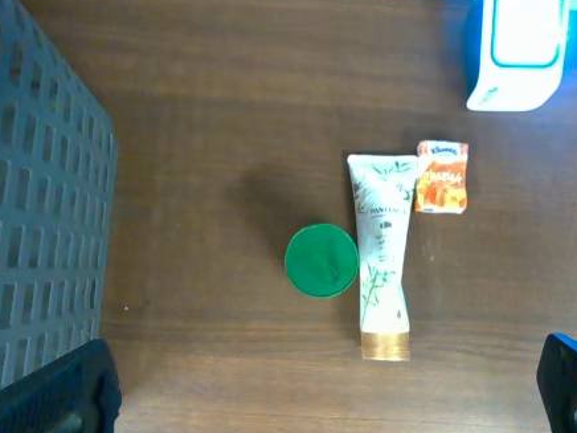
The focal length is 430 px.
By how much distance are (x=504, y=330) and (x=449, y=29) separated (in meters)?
0.353

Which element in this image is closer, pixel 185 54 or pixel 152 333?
pixel 152 333

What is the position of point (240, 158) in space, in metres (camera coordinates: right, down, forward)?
(-0.052, -0.065, 0.483)

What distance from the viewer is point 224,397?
0.449m

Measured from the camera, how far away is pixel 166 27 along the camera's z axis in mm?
508

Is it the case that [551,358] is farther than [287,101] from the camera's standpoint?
No

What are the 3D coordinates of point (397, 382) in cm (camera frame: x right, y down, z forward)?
(11.5, 17.3, 44.2)

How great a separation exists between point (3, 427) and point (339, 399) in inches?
16.41

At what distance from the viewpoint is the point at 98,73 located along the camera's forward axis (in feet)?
1.653

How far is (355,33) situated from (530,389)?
0.443 metres

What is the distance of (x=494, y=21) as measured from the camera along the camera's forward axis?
0.408 metres

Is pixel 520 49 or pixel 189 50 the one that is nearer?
pixel 520 49

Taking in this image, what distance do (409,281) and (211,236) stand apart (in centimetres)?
21.9

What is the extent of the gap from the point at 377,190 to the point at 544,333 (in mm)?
241

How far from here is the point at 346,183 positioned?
1.555ft

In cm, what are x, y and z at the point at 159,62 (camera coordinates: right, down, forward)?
(-14.6, -17.6, 50.3)

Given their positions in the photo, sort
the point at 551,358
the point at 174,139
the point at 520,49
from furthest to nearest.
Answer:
1. the point at 174,139
2. the point at 520,49
3. the point at 551,358

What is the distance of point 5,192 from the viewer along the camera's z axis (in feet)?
0.870

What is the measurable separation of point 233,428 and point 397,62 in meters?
0.437

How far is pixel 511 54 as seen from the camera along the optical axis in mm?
413

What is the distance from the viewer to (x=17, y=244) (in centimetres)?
28.2

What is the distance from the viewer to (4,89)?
10.16 inches

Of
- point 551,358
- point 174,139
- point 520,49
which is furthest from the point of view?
point 174,139
